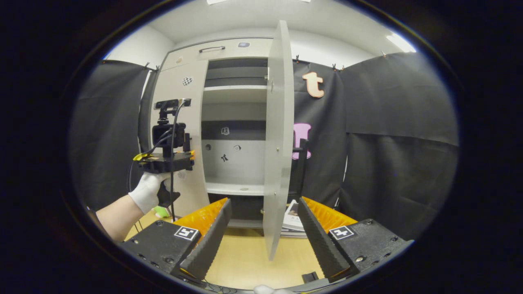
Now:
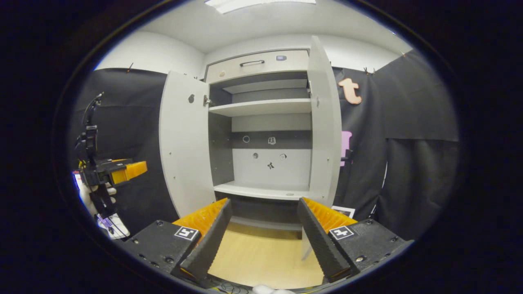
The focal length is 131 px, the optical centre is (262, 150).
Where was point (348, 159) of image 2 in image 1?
[302, 150]
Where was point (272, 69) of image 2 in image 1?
[231, 55]
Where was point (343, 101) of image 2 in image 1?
[304, 93]
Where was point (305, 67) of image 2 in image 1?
[267, 54]
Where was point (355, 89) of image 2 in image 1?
[319, 83]
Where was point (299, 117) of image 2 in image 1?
[256, 107]
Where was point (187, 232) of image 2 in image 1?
on the gripper
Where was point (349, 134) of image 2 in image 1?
[308, 126]
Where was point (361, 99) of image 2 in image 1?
[323, 93]
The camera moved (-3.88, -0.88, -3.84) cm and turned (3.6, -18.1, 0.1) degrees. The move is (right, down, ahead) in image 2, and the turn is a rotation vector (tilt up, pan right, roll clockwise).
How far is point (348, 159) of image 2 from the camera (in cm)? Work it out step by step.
Same point in image 1: (302, 150)
Lens distortion: too large to triangulate
Estimated depth ≈ 23.3 cm
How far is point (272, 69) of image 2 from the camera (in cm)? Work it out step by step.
Same point in image 1: (231, 55)
Lens distortion: too large to triangulate
Estimated depth ≈ 45.9 cm
